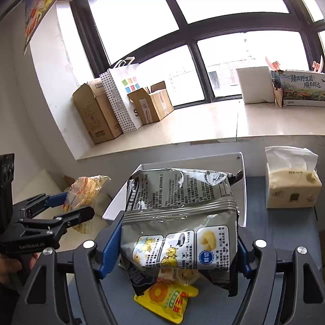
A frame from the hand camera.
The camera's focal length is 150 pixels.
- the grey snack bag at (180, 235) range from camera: 8cm.
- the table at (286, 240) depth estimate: 20cm.
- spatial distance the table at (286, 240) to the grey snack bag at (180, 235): 29cm.
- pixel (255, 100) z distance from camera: 58cm.
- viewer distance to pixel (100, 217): 93cm.
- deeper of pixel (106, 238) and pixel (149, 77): Pixel (149, 77).
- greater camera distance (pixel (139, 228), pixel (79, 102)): Pixel (79, 102).
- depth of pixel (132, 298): 22cm.
